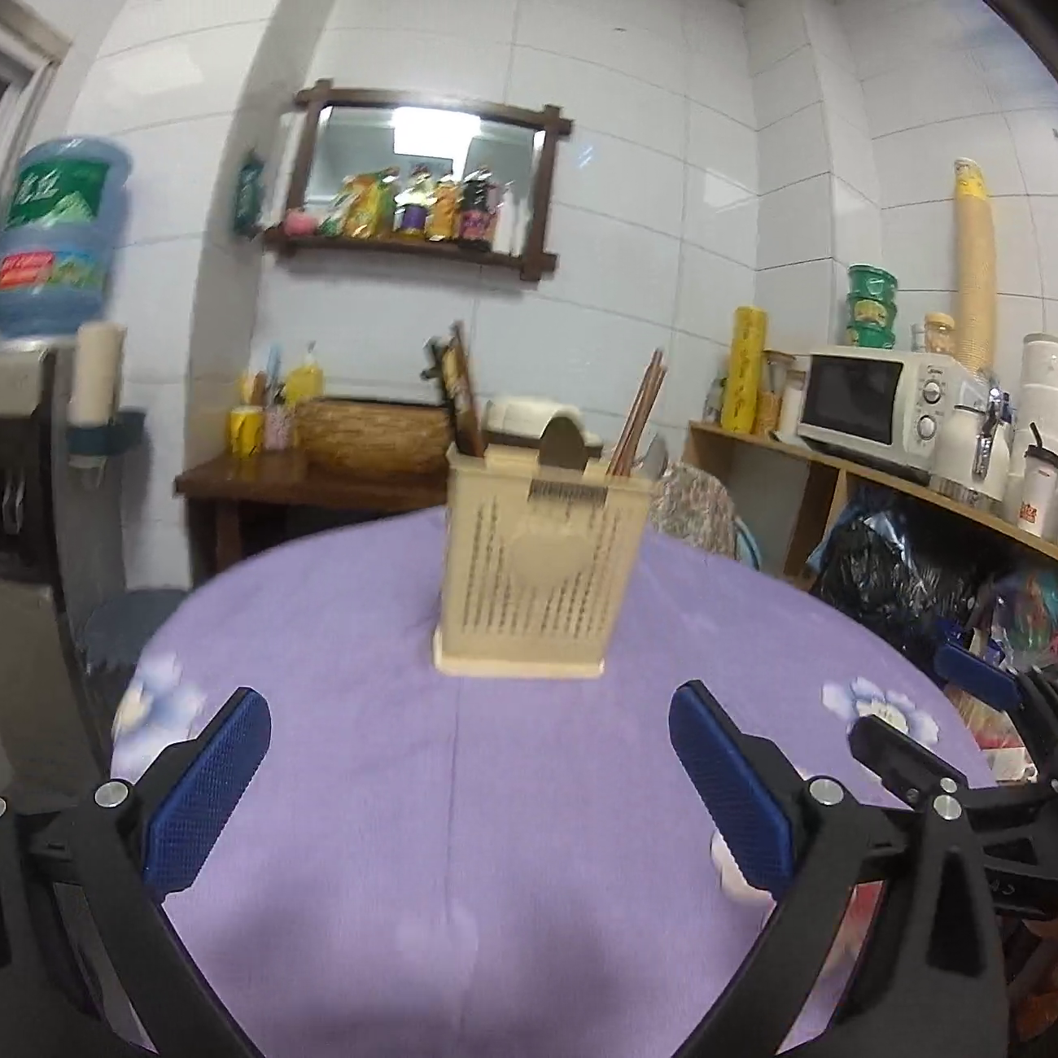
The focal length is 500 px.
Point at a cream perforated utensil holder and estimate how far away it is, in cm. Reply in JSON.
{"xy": [542, 545], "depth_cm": 32.6}
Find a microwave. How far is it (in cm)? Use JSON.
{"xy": [872, 405], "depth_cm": 77.9}
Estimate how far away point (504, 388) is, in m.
1.30
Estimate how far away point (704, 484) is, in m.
0.97
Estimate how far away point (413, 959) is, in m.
0.15
